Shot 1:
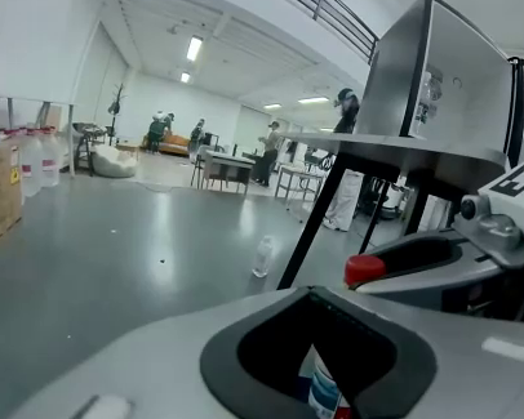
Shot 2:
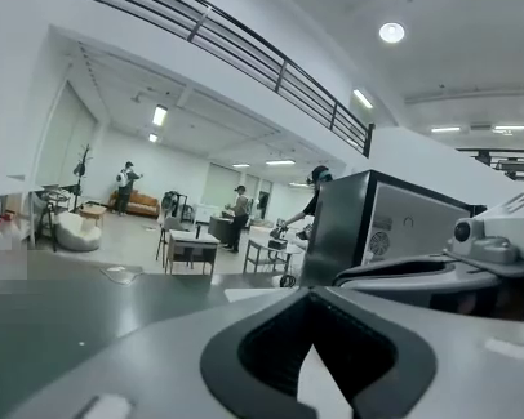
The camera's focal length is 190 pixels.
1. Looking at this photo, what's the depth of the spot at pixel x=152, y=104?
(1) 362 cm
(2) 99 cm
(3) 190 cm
1
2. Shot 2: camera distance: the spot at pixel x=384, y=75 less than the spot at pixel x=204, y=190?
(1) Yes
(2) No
1
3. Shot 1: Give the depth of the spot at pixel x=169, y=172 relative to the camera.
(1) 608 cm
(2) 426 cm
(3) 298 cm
2
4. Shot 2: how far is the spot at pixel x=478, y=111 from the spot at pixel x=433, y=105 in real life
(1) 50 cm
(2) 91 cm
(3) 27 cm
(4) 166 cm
4
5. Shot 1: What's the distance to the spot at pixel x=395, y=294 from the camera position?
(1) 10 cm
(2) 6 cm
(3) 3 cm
1
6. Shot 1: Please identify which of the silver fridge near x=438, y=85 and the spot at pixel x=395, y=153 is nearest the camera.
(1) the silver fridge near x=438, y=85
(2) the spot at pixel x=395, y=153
2
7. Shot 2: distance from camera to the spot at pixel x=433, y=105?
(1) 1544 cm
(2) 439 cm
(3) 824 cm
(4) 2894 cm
2
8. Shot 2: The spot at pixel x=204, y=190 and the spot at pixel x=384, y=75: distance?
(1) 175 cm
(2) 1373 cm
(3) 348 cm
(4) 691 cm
4
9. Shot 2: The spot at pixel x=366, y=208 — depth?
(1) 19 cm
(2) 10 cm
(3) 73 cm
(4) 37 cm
4
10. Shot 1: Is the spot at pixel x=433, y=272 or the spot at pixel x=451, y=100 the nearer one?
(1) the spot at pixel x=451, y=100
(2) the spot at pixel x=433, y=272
2
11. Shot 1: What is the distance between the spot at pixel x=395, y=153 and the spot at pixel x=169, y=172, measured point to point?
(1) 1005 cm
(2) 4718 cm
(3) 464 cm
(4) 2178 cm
3
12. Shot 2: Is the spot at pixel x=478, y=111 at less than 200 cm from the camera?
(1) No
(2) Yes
1
